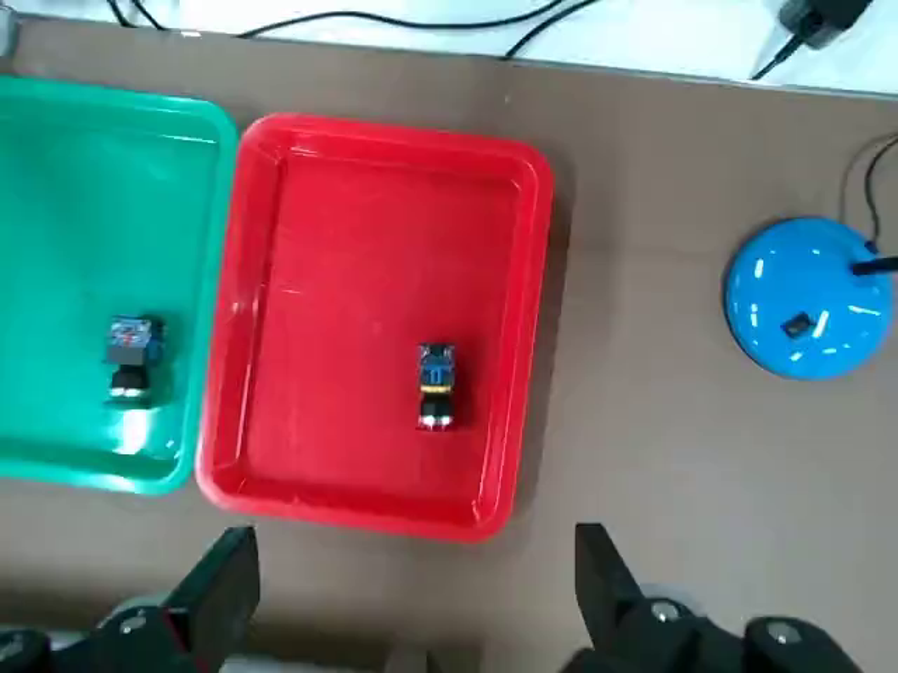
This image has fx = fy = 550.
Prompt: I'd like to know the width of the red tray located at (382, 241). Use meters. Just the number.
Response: 0.261

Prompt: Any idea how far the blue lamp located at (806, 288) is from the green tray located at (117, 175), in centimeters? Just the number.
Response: 60.3

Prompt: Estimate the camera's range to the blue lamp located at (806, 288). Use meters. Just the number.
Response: 0.449

